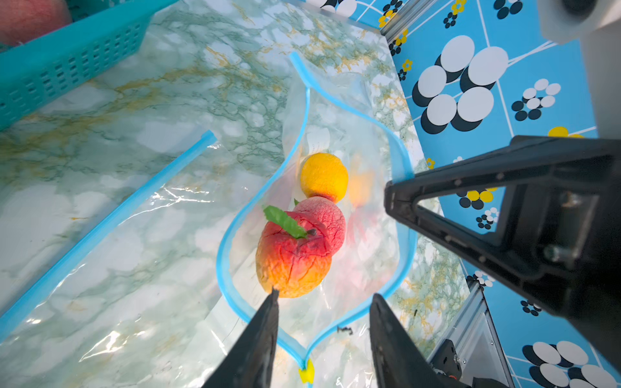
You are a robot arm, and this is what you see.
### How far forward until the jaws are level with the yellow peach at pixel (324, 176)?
About 17.8 centimeters, forward only.

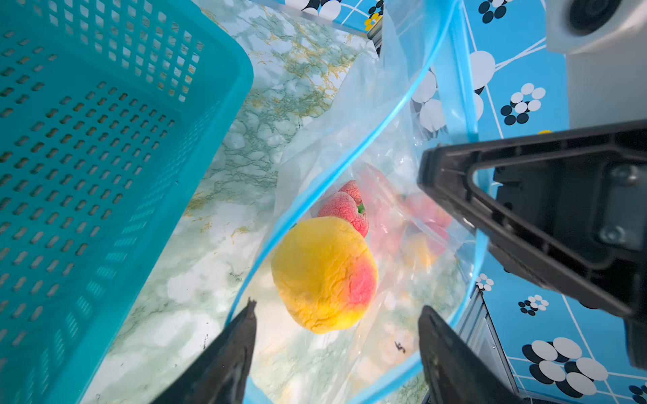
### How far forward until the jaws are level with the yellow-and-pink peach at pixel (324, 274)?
About 3.7 centimeters, forward only.

